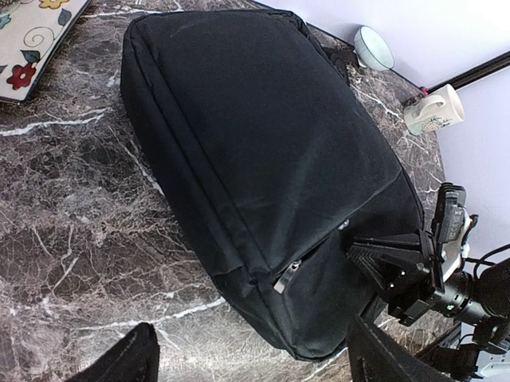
In the direction the gripper is pointing, would moving 14 in take the fingertips beyond the bag at 268,157? Yes
In terms of the image's left and right, which way does the bag at 268,157 go to reach the floral patterned tile at 33,32? Left
Advancing 6.9 in: do the gripper fingertips pass the floral patterned tile at 33,32? No
